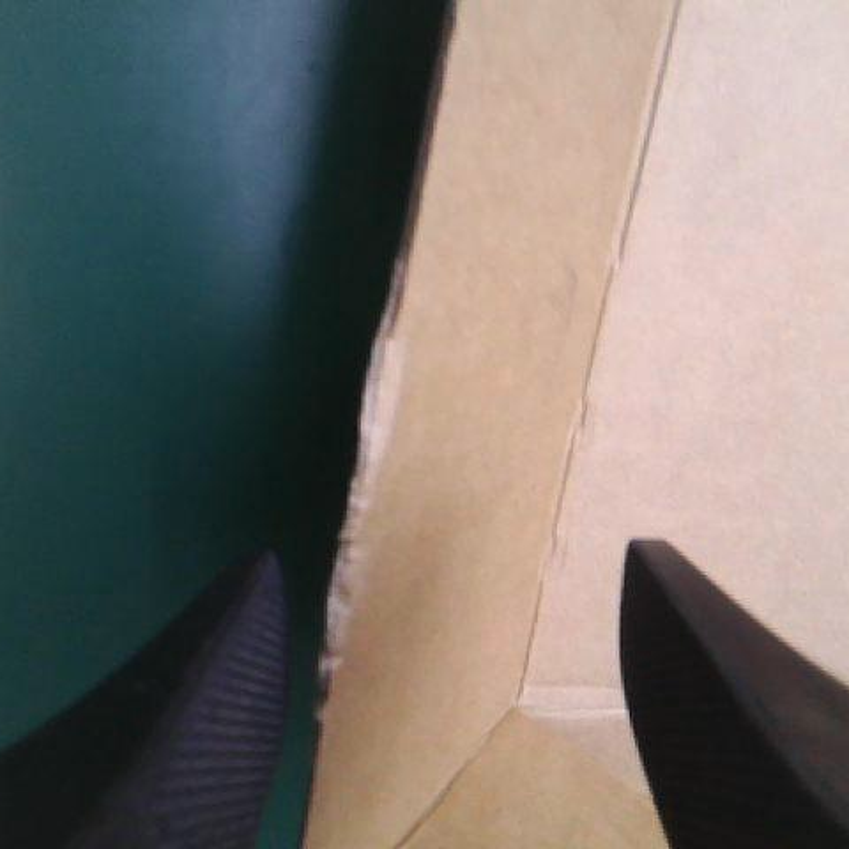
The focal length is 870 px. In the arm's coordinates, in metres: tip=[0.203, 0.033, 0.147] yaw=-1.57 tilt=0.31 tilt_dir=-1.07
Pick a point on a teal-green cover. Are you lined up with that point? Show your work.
Teal-green cover: pixel (64, 266)
Going straight down, the gripper lands at: (415, 546)
Gap right in the picture ≈ -0.055 m
Gap up in the picture ≈ 0.044 m
Picture right, in the arm's axes = (cos(yaw), sin(yaw)) = (cos(-1.57), sin(-1.57)) = (0.001, -1.000)
Picture up, in the arm's axes = (-sin(yaw), cos(yaw)) = (1.000, 0.001)
Move = gap right × picture right + gap up × picture up = -0.055 × (0.001, -1.000) + 0.044 × (1.000, 0.001) = (0.044, 0.055) m
Goal = tip + move = (0.203, 0.033) + (0.044, 0.055) = (0.247, 0.088) m
Length of the move = √(0.044² + 0.055²) = 0.070 m
Lined up (within 0.02 m)? 0.070 ≥ 0.02, so no
